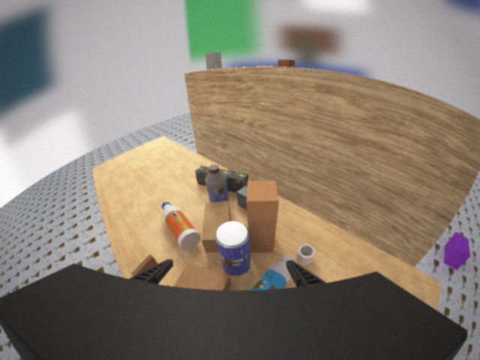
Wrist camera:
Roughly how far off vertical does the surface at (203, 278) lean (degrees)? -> About 90 deg.
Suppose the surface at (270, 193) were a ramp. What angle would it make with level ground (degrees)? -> About 0 deg.
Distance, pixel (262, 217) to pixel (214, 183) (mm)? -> About 210 mm.
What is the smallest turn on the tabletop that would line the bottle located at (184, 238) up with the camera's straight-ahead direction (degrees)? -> About 37 deg.
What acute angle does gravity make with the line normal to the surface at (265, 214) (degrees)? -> About 90 deg.
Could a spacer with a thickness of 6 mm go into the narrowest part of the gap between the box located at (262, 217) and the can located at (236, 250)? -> Yep.
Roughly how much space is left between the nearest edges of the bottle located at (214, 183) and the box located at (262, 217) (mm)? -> About 129 mm.
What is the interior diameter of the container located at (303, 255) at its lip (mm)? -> About 30 mm.
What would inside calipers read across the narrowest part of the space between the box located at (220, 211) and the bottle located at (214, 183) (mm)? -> About 26 mm.
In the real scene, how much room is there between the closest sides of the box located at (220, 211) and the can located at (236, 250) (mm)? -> About 8 mm.
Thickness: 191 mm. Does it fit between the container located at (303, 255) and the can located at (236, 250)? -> Nope.
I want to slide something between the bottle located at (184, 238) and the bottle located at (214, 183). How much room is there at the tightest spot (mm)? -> About 95 mm.
